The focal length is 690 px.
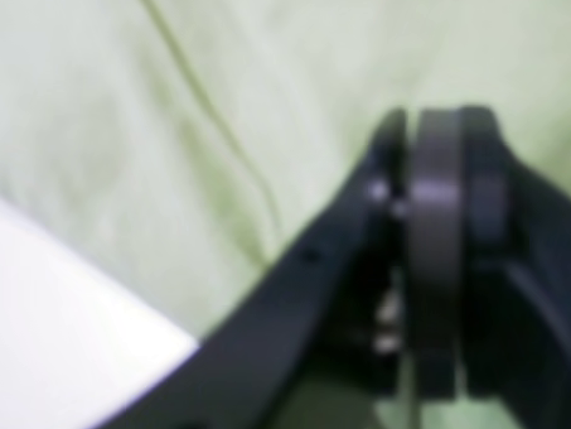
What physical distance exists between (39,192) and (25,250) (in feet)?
0.061

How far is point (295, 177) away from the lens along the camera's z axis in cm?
18.3

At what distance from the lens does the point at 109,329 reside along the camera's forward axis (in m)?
0.215

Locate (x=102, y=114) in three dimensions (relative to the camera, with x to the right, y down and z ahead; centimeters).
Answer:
(-5.1, -3.0, 21.9)

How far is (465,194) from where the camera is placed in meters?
0.085

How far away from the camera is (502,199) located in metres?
0.083

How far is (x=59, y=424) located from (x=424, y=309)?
6.42 inches

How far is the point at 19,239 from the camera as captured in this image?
9.27 inches

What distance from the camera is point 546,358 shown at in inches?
2.82

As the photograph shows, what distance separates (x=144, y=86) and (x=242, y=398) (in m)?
0.160

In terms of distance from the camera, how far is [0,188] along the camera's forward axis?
24.0 centimetres

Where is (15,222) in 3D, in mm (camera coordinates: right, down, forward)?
(-79, 2, 237)

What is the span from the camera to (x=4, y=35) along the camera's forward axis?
246mm

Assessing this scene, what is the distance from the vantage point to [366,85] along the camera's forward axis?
0.571 feet

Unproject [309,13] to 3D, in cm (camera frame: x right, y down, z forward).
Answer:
(0.7, -5.3, 18.6)
